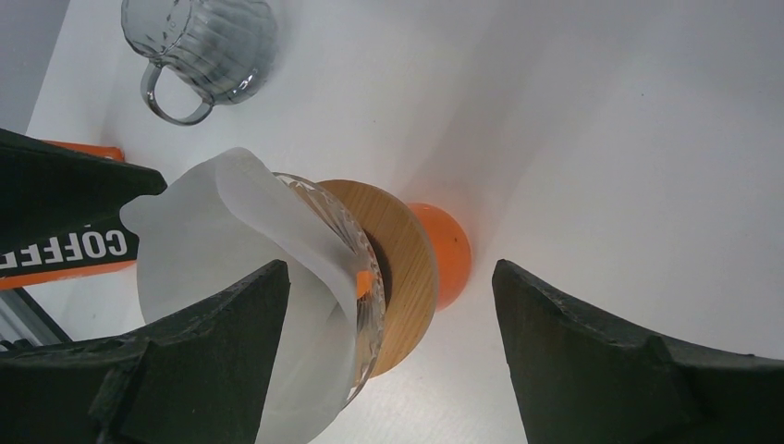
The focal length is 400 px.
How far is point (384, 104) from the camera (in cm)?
34.0
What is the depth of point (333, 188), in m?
0.198
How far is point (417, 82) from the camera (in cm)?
32.9
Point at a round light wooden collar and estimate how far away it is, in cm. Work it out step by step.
Location: (390, 224)
Edges: (367, 184), (412, 348)
Apparent size = √((412 - 367)² + (348 - 184)²) = 170 px
Real size ≈ 8.0 cm
Depth = focal length · real size / apparent size = 400 · 8.0 / 170 = 18.8 cm
